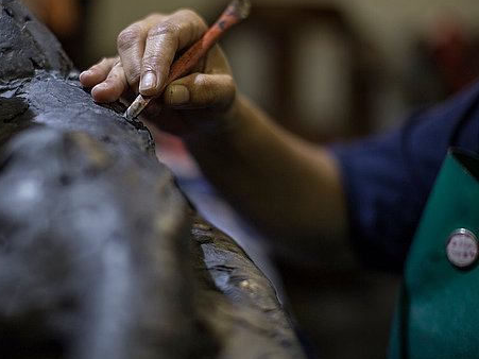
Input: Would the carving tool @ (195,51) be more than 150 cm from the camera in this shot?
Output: No.
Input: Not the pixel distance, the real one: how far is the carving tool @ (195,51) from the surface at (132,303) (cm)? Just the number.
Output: 26
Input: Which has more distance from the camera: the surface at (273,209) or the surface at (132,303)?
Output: surface at (273,209)
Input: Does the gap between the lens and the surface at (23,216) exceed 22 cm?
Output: Yes.
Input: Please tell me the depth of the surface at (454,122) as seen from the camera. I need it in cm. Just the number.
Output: 82
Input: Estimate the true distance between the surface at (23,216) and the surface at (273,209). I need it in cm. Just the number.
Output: 52
